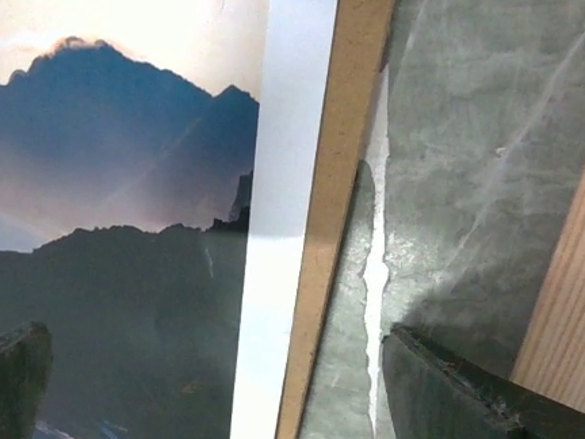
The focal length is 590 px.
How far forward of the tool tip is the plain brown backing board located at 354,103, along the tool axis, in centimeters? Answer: 2.9 cm in the pointing direction.
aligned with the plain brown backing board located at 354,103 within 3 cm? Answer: No
